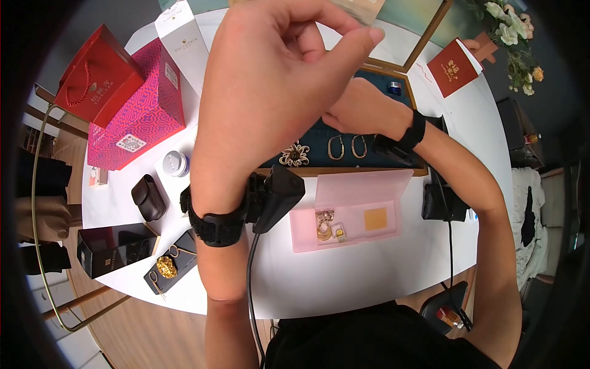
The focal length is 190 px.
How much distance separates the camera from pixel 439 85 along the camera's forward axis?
1.286 feet

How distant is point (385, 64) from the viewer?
0.337m

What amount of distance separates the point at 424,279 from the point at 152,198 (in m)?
0.588

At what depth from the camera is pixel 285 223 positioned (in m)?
0.324

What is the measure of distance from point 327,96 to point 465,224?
51.7cm

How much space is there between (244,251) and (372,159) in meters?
0.265

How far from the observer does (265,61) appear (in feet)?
0.215

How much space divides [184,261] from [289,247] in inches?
7.57

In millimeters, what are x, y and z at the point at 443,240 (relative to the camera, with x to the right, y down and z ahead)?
(340, 123, 360)

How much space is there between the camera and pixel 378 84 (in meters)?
0.352

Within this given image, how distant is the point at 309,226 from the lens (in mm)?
309

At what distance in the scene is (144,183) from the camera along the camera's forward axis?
250mm

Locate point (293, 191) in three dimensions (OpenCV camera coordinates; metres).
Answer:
(-0.009, 0.001, 0.152)

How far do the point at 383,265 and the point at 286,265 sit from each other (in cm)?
19.1

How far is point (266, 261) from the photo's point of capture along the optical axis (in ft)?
1.028

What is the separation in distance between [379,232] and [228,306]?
29.2 centimetres

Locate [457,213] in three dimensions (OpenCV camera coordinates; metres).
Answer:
(0.376, 0.057, 0.351)

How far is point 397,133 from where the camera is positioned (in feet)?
0.730
